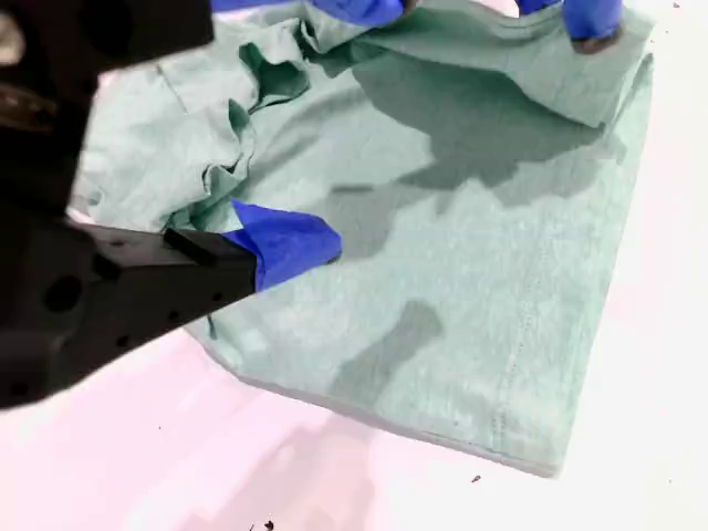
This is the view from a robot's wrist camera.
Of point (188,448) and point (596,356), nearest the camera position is point (596,356).
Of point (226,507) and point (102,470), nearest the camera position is point (226,507).
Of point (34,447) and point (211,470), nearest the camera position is point (211,470).
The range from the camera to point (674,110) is 13.4 cm.
